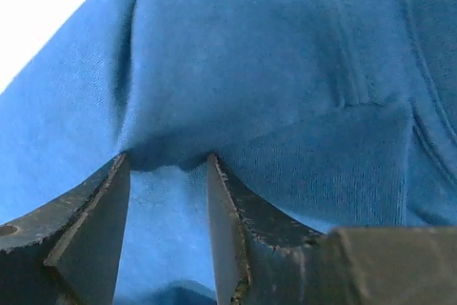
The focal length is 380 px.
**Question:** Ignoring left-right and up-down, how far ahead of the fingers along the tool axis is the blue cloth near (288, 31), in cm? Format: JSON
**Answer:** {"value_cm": 1.5}

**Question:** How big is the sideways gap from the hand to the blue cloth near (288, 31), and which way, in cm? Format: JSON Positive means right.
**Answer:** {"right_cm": 3.9}

